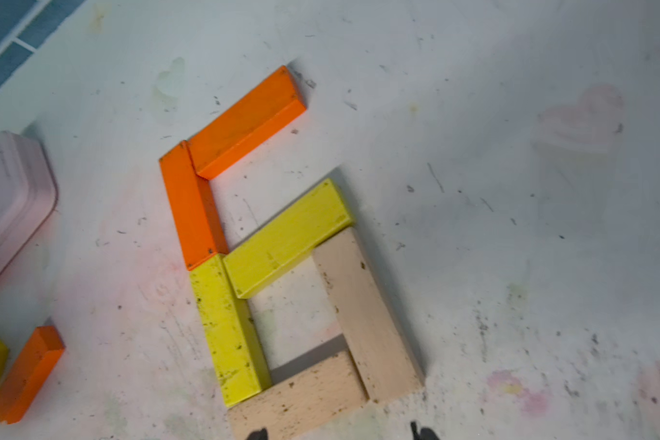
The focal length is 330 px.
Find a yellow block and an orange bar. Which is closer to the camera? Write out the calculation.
Yellow block: pixel (281, 243), depth ≈ 20.7 cm
Orange bar: pixel (191, 199), depth ≈ 23.6 cm
Compare the depths: 20.7 < 23.6
Closer: yellow block
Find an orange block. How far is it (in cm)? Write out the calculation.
Position in the image: (268, 108)
Opposite edges: (194, 164), (295, 86)
Apparent span = √((295 − 194)² + (164 − 86)²) = 128 px
True span ≈ 9.0 cm
Depth = focal length × true span ÷ apparent span = 330 × 9.0 ÷ 128 = 23.2 cm
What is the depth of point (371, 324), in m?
0.179
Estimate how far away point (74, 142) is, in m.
0.323
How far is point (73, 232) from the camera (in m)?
0.309
